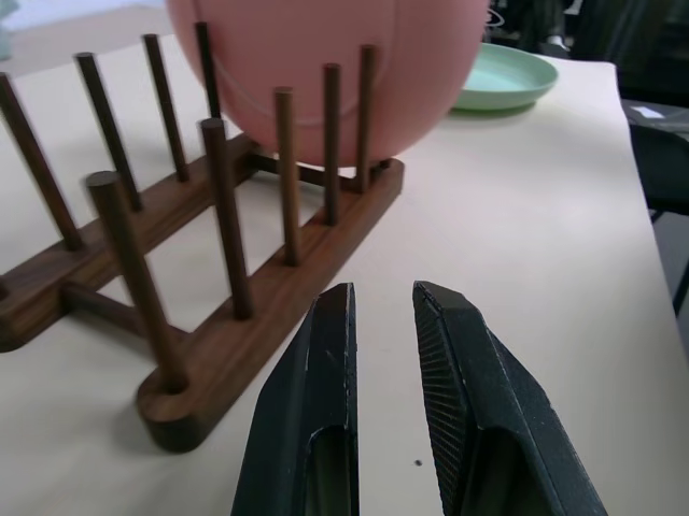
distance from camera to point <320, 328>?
It's roughly 7.8 cm from the lens.
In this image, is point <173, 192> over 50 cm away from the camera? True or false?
false
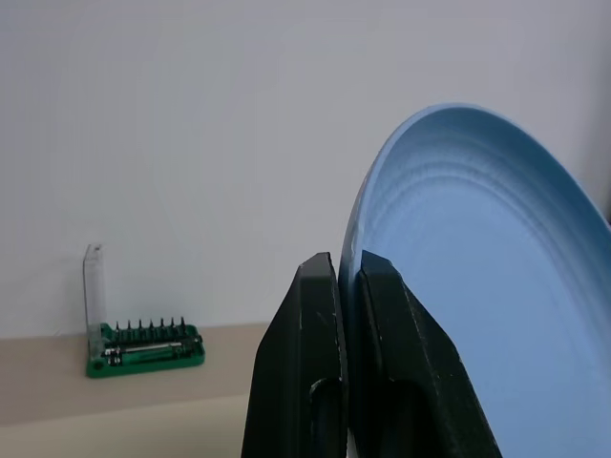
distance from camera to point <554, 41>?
It's roughly 81.5 cm from the lens.
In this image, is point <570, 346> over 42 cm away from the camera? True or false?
false
